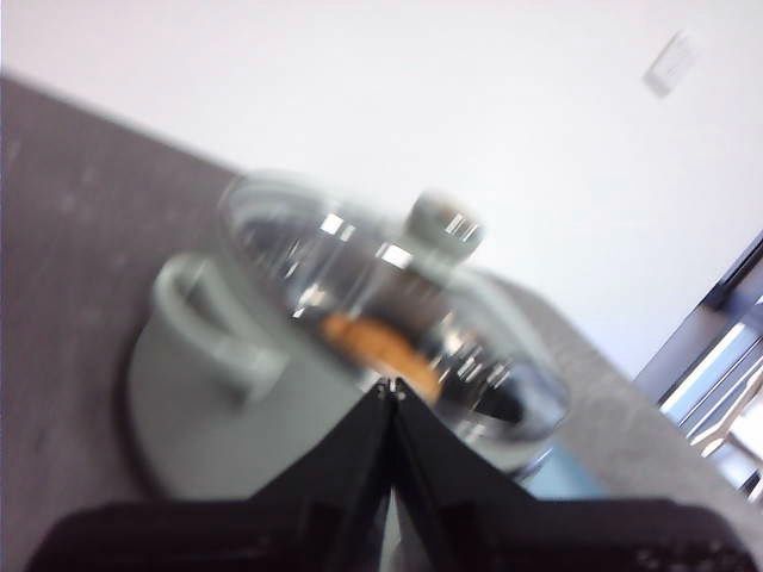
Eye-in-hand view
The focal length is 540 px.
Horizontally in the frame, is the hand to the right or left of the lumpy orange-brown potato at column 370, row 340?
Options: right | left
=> right
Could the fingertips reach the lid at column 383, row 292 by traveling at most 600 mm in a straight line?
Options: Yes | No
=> Yes
